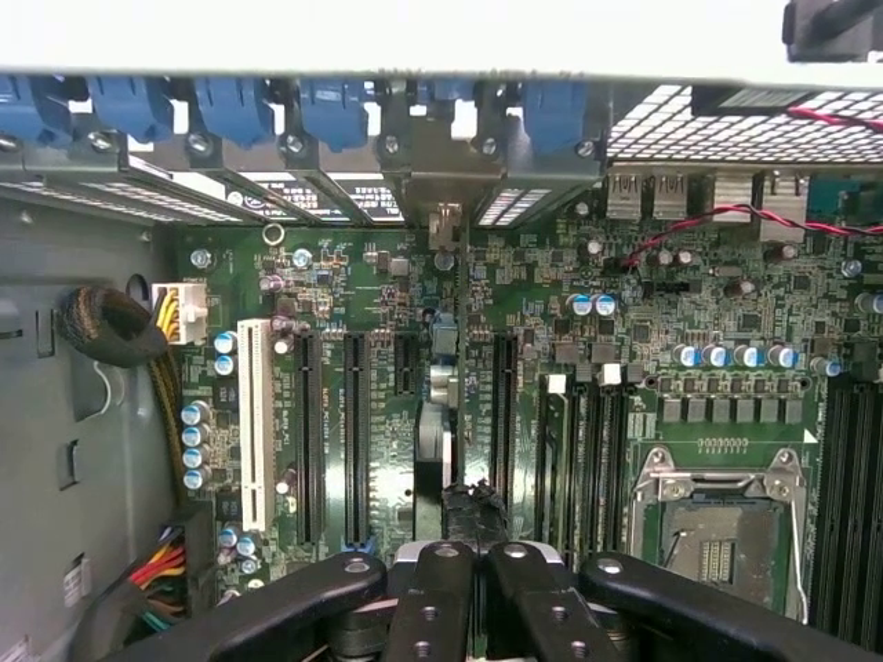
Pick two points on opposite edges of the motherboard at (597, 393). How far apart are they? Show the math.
Physical size ≈ 27.5 cm
Edge pixels: (182, 373), (827, 405)
Apparent size = √((827 - 182)² + (405 - 373)²) = 646 px
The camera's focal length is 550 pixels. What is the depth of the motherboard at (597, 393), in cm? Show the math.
Distance = focal length · physical size / apparent size = 550 · 27.5 / 646 = 23.4 cm
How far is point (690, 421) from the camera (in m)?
0.226
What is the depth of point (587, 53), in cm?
7.3
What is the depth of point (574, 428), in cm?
22.8
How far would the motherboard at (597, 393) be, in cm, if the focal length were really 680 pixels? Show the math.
Distance = focal length · physical size / apparent size = 680 · 27.5 / 646 = 28.9 cm
